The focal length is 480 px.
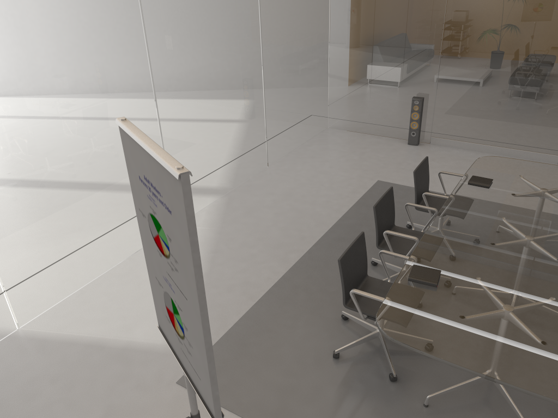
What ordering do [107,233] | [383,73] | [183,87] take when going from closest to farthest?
[107,233] → [183,87] → [383,73]

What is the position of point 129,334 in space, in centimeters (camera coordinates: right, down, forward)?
(-119, 100, 383)

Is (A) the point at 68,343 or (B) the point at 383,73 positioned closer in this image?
(A) the point at 68,343

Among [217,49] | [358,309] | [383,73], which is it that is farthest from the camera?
[383,73]

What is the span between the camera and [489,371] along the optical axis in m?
2.45

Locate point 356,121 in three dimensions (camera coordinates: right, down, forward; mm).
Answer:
(1248, -1414, 7766)

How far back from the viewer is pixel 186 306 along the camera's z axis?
5.81ft

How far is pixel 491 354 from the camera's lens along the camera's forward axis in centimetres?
255

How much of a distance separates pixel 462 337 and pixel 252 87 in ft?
13.8

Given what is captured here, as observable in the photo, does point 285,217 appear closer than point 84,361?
No

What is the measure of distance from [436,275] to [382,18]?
4922 mm

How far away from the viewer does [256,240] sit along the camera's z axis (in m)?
5.02

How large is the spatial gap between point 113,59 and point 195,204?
6.29ft

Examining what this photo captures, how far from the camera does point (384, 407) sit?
313 centimetres

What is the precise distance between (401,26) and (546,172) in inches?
128

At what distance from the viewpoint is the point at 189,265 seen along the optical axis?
1.58 meters

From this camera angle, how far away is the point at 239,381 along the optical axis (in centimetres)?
337

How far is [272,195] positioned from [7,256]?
303cm

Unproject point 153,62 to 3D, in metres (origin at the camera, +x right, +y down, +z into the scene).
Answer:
(-1.18, -1.38, 4.54)

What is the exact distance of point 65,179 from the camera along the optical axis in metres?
4.01

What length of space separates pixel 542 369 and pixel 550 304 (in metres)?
0.58

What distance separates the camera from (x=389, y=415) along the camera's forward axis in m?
3.08

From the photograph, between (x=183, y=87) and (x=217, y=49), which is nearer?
(x=183, y=87)
